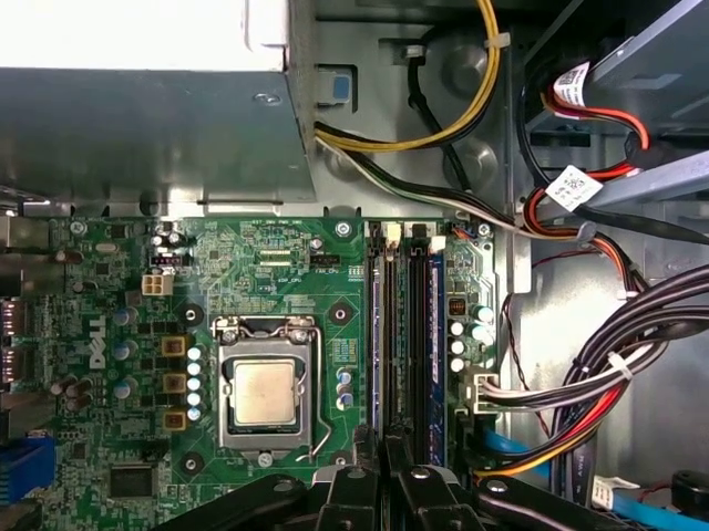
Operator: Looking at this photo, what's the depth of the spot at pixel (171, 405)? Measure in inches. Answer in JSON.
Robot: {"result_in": 8.6}
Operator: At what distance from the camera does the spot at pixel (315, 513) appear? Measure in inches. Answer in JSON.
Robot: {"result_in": 3.8}
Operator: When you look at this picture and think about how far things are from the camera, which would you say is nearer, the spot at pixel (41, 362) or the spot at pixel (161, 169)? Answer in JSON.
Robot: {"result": "spot at pixel (161, 169)"}
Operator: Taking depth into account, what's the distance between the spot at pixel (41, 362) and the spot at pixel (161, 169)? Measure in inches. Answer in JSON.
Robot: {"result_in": 5.2}
